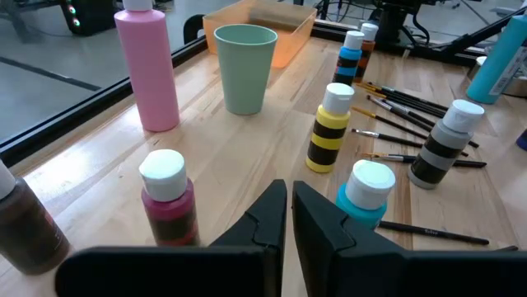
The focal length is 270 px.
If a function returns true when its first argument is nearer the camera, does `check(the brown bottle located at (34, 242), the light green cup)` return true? Yes.
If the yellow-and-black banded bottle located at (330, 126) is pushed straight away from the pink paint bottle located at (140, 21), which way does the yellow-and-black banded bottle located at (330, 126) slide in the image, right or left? Right.
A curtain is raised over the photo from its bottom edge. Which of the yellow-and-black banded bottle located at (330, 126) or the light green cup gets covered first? The yellow-and-black banded bottle.
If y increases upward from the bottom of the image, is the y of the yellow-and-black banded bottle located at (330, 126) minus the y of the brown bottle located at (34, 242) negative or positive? Positive.
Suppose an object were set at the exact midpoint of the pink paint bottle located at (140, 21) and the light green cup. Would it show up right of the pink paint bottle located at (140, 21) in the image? Yes.
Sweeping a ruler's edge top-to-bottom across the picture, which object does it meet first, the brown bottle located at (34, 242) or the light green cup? The light green cup.
